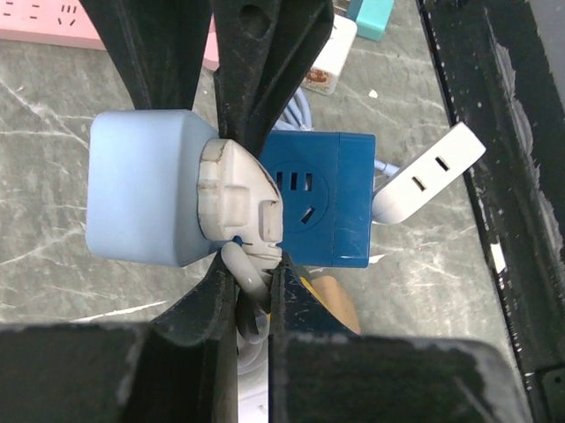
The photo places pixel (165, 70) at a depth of 133 mm.
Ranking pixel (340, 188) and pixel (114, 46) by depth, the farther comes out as pixel (340, 188).
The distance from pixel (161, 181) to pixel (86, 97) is 380 mm.
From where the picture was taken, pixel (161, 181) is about 97 mm away.
